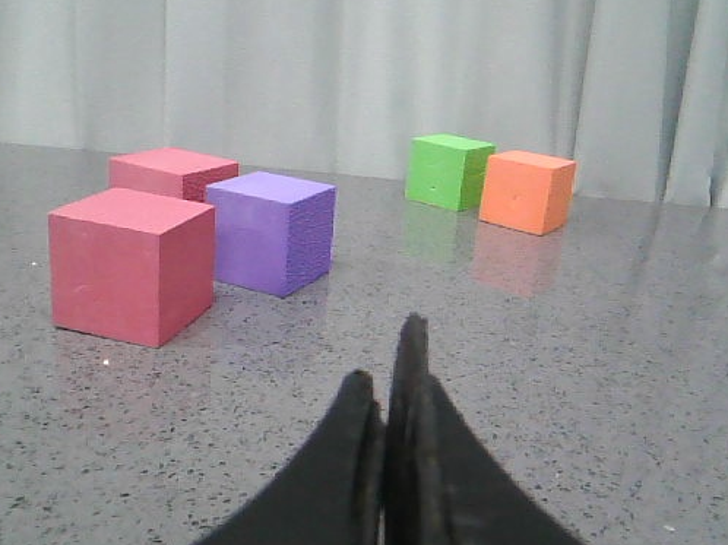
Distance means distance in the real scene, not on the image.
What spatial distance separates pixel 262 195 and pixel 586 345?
0.691ft

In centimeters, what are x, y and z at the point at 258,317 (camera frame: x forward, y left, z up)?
(40.9, 6.0, -2.6)

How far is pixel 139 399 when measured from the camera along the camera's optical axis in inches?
12.64

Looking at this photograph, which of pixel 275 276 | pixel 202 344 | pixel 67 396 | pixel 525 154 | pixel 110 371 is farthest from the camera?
pixel 525 154

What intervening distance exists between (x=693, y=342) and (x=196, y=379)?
290 millimetres

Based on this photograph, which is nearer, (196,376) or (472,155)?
(196,376)

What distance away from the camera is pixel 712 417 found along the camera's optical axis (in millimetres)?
342

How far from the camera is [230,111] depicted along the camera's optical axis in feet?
2.51

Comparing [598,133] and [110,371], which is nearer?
[110,371]

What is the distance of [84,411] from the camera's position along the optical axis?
0.31 metres

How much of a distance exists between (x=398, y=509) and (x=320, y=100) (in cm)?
70.0

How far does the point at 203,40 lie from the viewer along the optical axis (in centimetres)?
74.0

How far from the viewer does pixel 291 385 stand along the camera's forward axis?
342 millimetres

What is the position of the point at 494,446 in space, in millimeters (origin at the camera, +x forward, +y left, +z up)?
(305, -56, -74)

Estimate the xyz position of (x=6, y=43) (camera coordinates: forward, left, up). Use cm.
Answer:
(74.9, 36.2, 23.3)

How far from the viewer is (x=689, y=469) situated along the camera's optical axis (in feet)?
0.98

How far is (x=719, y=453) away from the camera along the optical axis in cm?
31.3

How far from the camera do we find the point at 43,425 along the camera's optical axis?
0.975 feet

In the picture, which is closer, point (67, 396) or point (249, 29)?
point (67, 396)

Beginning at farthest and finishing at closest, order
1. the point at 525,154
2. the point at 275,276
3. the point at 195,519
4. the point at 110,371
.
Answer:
the point at 525,154
the point at 275,276
the point at 110,371
the point at 195,519

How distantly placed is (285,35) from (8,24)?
0.912 feet

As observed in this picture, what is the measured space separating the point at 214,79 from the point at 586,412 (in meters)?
0.56

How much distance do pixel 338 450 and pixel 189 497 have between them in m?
0.19
